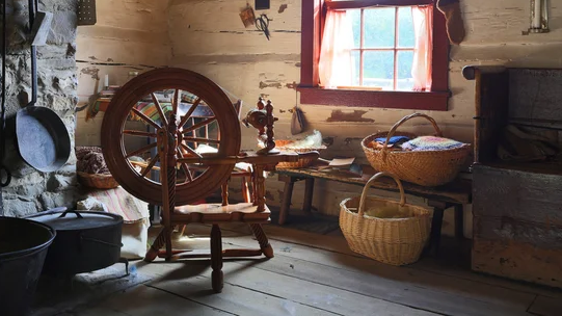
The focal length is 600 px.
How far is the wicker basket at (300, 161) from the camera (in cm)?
426.2
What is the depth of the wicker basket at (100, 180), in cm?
355.2
